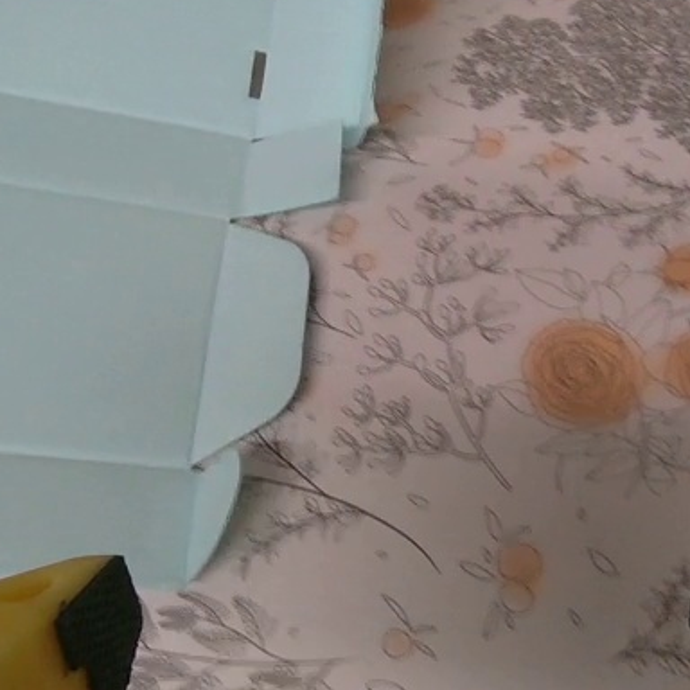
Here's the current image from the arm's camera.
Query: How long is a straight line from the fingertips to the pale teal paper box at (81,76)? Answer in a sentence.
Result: It's 0.267 m.
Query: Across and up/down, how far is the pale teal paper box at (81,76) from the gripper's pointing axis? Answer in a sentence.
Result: You'd move 0.131 m left and 0.041 m up.
